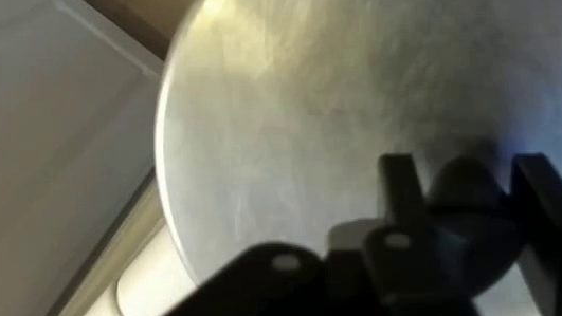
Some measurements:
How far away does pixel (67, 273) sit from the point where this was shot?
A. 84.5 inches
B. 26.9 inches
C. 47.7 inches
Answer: B. 26.9 inches
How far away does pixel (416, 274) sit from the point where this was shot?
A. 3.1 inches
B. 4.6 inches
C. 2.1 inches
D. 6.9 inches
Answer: B. 4.6 inches
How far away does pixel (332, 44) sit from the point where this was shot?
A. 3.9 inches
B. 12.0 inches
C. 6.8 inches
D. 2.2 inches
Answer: C. 6.8 inches
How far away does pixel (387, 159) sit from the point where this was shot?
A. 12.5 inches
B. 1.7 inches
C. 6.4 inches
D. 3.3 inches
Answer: C. 6.4 inches
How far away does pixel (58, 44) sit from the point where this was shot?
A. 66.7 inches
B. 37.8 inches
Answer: B. 37.8 inches
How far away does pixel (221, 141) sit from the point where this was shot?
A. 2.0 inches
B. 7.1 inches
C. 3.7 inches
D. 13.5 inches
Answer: B. 7.1 inches
